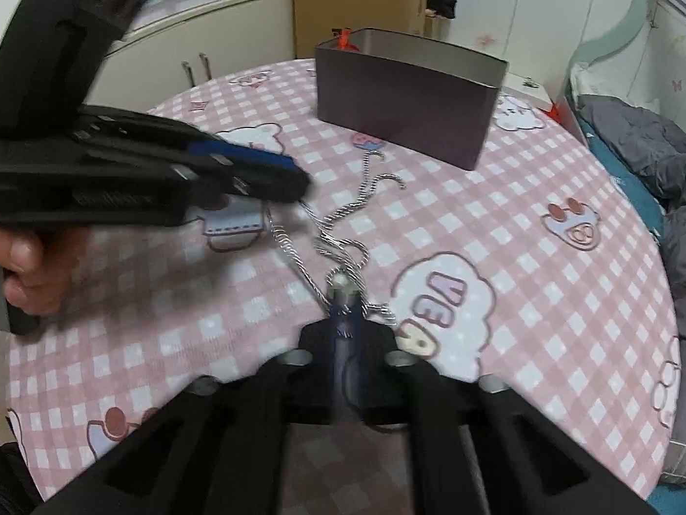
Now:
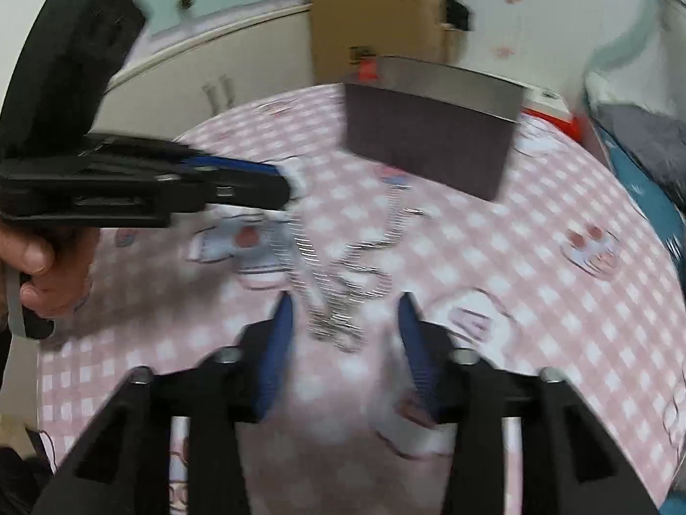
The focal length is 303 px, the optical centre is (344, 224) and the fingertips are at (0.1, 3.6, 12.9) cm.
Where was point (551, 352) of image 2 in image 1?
[532, 321]
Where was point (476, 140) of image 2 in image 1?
[453, 110]
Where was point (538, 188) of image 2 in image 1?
[516, 160]
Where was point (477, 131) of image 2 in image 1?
[456, 97]
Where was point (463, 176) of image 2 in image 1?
[438, 145]
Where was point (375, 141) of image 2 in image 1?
[350, 110]
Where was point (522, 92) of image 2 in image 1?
[504, 68]
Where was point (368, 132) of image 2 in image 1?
[343, 101]
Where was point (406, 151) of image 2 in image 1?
[380, 120]
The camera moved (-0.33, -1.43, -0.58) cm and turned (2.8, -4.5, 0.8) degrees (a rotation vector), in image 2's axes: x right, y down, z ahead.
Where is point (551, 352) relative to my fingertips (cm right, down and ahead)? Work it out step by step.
Match in image 1: (532, 321)
Lens distortion: too large to triangulate
Estimated depth ~ 12.5 cm
Right of the camera ~ 11.3 cm
Down from the camera ~ 7.0 cm
Offset = (right, down, depth) - fingertips = (11.3, 7.0, 12.5) - (0.1, 3.6, 12.9) = (11.2, 3.4, -0.4) cm
If I closed now, would that point be between the fingertips? no
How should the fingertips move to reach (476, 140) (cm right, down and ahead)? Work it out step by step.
Match in image 1: (453, 110)
Lens distortion: too large to triangulate
Estimated depth ~ 18.5 cm
Right of the camera ~ 9.0 cm
Down from the camera ~ -5.7 cm
Offset = (right, down, depth) - fingertips = (9.0, -5.7, 18.5) - (0.1, 3.6, 12.9) = (8.9, -9.3, 5.6) cm
If I closed now, would that point be between the fingertips? no
